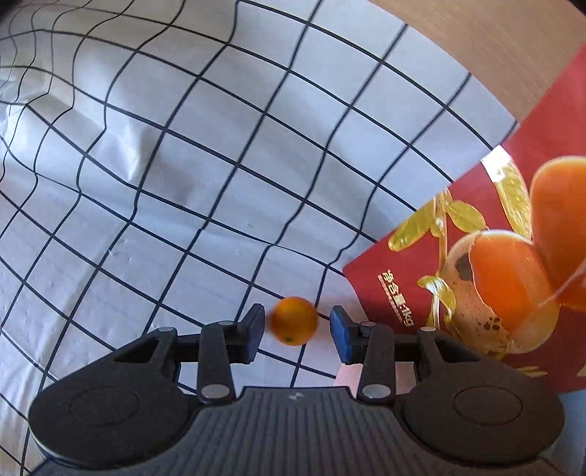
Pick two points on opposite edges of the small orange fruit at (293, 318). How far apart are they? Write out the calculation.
Actual size ≈ 3.1 cm
Edges: (293, 296), (293, 346)
Size in the image = 346 - 296 = 50 px
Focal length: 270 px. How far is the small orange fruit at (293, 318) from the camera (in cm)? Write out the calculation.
Depth = focal length * actual size / size in the image = 270 * 3.1 / 50 = 16.7 cm
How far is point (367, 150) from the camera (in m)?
0.179
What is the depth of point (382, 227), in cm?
20.0
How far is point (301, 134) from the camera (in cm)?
17.0
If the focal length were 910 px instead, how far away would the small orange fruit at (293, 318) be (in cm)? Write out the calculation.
Depth = focal length * actual size / size in the image = 910 * 3.1 / 50 = 56.4 cm
